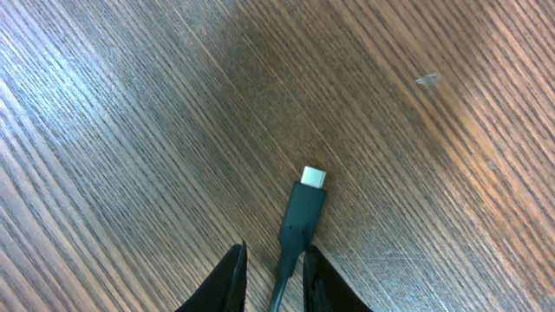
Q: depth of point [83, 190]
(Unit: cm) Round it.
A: around 11 centimetres
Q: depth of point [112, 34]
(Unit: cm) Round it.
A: around 11 centimetres
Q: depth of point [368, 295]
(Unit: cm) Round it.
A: around 11 centimetres
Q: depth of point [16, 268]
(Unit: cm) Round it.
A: around 12 centimetres
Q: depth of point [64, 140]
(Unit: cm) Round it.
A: around 11 centimetres
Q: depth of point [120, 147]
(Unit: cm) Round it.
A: around 11 centimetres
